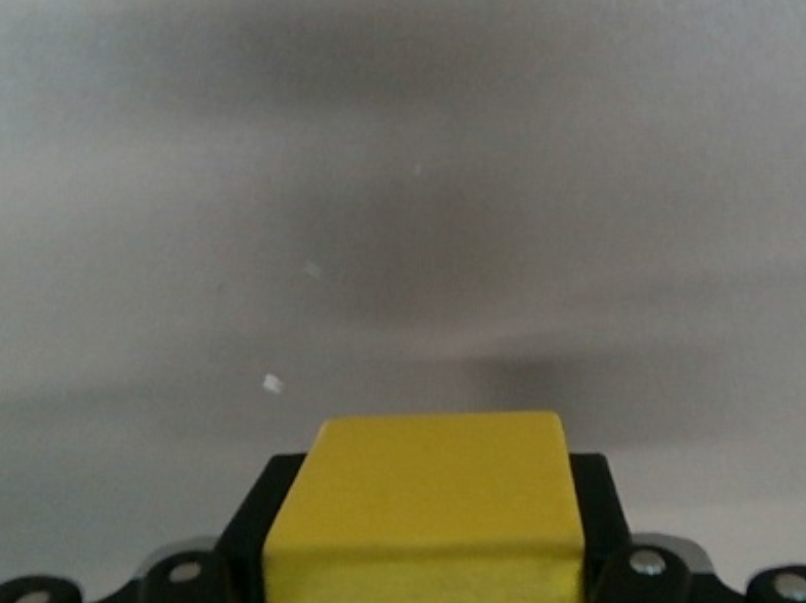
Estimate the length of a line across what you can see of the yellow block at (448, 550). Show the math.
Actual size ~ 4.9 cm
Edge pixels: (264, 550), (584, 550)
Apparent size = 584 - 264 = 320 px
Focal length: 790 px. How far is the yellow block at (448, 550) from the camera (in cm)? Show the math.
Distance = focal length * actual size / apparent size = 790 * 4.9 / 320 = 12.1 cm
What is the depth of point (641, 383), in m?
0.202
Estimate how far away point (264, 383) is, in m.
0.207
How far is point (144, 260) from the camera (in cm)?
20.0
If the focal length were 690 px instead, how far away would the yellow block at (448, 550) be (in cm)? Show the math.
Distance = focal length * actual size / apparent size = 690 * 4.9 / 320 = 10.6 cm
